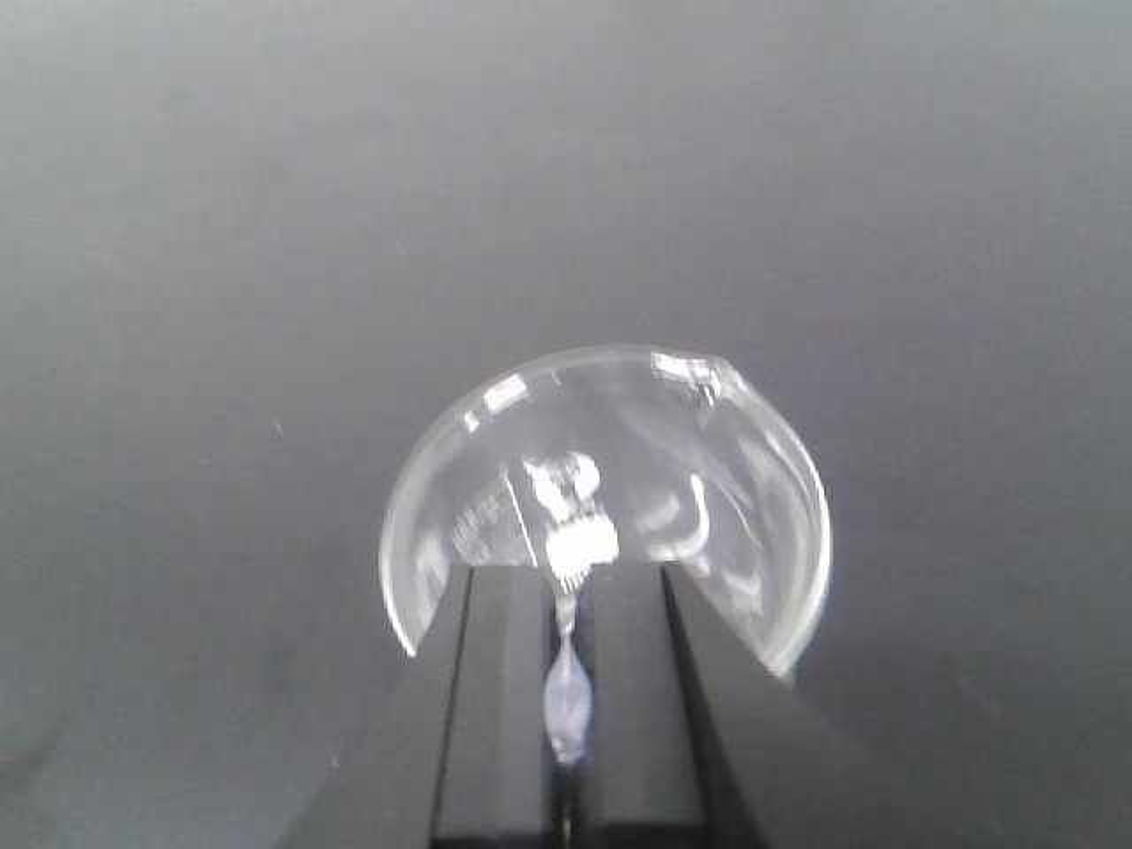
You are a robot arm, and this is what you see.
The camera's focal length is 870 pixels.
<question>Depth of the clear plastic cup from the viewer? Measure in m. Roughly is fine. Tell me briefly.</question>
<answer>Its depth is about 0.20 metres.</answer>
